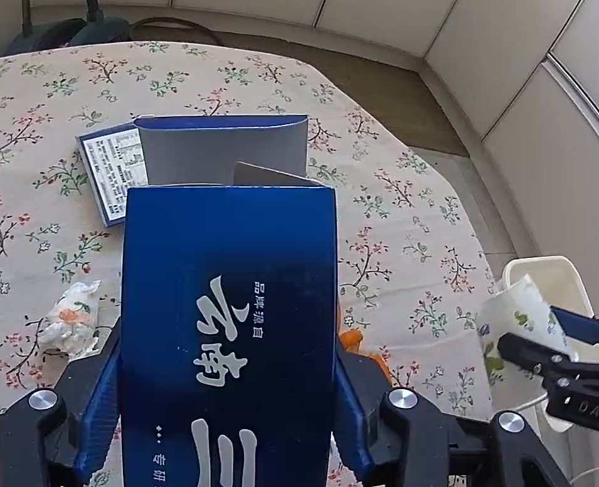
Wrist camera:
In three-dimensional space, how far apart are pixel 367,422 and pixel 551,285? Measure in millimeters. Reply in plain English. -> distance from pixel 367,422 to pixel 551,285 is roughly 608 millimeters
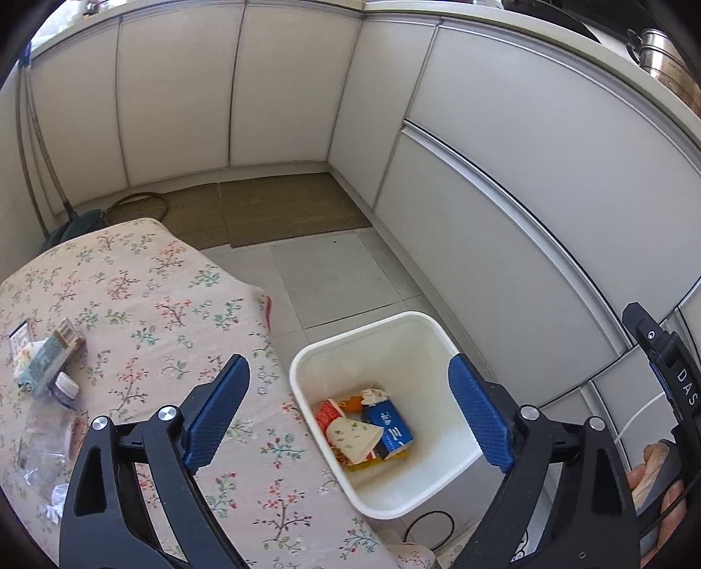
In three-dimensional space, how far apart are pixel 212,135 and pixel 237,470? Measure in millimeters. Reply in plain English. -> distance from pixel 212,135 to pixel 237,470 is roughly 963 millimeters
